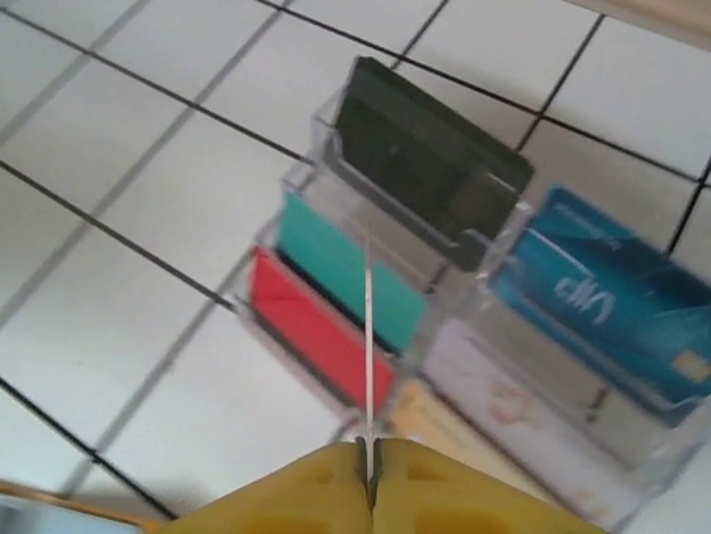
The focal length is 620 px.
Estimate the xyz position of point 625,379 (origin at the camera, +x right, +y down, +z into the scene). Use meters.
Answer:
(0.101, 0.042, 0.231)

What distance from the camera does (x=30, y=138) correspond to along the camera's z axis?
1.332 feet

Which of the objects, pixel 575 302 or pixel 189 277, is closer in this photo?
pixel 575 302

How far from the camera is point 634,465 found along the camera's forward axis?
0.731 feet

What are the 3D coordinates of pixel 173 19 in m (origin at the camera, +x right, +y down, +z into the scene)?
(-0.132, -0.179, 0.442)

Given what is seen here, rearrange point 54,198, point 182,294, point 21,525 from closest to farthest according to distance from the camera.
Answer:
point 21,525, point 182,294, point 54,198

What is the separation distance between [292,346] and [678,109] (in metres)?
0.272

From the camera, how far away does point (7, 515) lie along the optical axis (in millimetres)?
293

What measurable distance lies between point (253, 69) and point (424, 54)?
0.115 meters

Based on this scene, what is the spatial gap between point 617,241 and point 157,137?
292mm

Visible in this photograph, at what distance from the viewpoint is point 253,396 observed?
1.045ft

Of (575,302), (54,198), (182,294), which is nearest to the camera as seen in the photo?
(575,302)

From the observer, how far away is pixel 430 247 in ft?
0.865

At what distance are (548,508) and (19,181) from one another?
0.407 metres

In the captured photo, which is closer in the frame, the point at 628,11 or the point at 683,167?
the point at 683,167

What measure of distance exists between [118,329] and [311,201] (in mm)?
141

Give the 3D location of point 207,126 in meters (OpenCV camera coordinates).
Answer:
(-0.095, -0.091, 0.397)

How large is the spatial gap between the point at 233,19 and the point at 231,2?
18mm

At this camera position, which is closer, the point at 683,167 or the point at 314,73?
the point at 683,167

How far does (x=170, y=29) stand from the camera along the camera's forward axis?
43.9 cm

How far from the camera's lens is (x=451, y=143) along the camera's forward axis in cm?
24.8

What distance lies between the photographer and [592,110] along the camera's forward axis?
376 millimetres

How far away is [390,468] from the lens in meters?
0.081
